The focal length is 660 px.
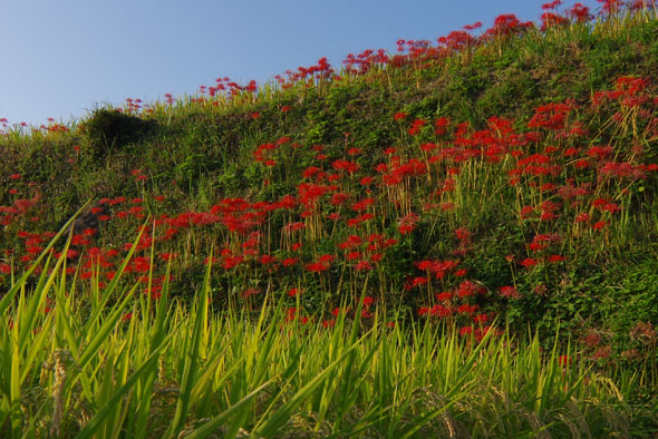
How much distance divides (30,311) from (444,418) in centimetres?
108

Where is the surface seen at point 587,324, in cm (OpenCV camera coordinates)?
(212, 87, 544)

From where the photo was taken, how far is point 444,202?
743 centimetres

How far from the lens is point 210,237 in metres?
8.23

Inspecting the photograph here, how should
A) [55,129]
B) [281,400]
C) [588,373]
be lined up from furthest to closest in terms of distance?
[55,129], [588,373], [281,400]

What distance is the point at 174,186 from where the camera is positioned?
10.2m

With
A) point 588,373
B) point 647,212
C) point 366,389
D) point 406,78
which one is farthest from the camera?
point 406,78

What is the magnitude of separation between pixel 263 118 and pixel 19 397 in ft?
33.6

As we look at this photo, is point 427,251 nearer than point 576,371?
No

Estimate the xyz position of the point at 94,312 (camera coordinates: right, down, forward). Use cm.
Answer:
(-51, 20, 142)

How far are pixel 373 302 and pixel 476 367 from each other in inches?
132

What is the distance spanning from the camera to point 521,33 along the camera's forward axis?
11610 millimetres

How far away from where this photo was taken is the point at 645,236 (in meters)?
6.26

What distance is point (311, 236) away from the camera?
24.6 feet

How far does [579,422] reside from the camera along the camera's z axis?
8.78ft

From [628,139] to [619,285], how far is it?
9.21ft

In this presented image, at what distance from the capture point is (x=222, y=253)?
7.57 meters

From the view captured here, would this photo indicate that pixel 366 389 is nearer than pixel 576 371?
Yes

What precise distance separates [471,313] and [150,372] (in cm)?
469

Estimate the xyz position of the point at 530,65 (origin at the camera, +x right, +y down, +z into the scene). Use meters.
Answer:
(3.02, -2.30, 10.26)

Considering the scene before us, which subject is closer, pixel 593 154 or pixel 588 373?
pixel 588 373

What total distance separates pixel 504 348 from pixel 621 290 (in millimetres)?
2238

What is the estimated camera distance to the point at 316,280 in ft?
22.6
